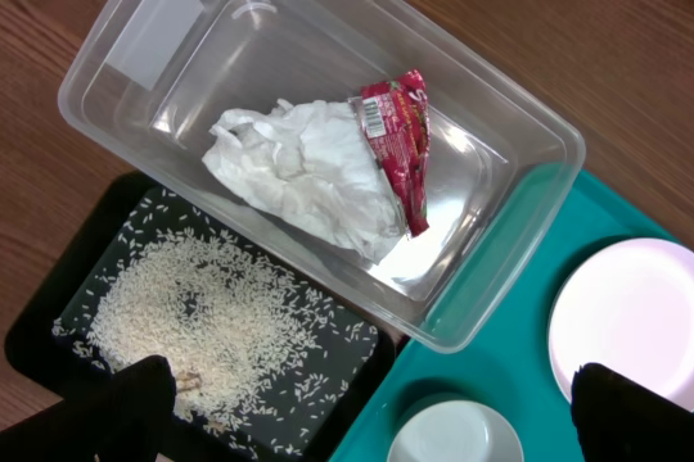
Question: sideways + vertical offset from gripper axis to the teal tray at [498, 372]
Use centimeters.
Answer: The sideways and vertical offset from the gripper's axis to the teal tray at [498, 372] is 11.8 cm to the right and 22.6 cm down.

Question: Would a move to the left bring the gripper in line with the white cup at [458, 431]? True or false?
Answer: false

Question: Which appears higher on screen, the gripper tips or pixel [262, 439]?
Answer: The gripper tips are higher in the shot.

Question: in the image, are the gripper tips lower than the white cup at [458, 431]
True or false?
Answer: False.

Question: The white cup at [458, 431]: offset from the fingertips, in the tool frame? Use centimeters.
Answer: The fingertips will meet the white cup at [458, 431] after a gripper-frame move of 7.8 cm to the right, 27.3 cm down and 20.2 cm forward.

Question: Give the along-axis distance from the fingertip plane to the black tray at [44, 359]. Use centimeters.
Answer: Something like 19.9 cm.

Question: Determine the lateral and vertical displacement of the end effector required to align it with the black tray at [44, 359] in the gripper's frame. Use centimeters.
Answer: The alignment correction needed for the black tray at [44, 359] in gripper coordinates is 28.6 cm to the left and 18.3 cm down.

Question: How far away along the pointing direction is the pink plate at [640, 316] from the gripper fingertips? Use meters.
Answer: 0.262 m or so.

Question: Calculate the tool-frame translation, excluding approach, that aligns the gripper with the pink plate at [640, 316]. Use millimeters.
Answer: The alignment correction needed for the pink plate at [640, 316] in the tool frame is 262 mm to the right and 182 mm down.

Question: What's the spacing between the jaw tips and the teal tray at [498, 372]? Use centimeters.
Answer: 34.4 cm away.

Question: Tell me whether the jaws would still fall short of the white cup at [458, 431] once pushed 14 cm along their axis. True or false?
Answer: true

